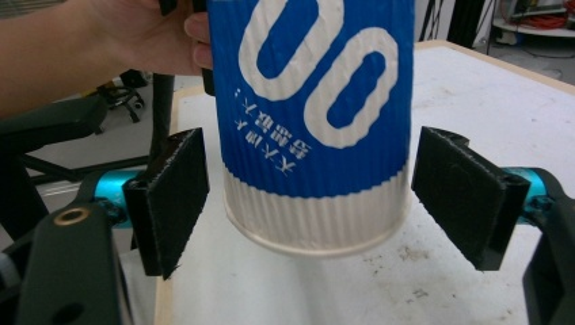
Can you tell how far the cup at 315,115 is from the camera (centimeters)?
9 centimeters

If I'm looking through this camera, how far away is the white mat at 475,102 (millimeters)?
389 millimeters

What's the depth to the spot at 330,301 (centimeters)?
20 centimeters

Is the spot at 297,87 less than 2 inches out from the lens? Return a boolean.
false

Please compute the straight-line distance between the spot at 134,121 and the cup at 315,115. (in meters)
2.23 meters

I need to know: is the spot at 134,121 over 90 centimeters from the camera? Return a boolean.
true

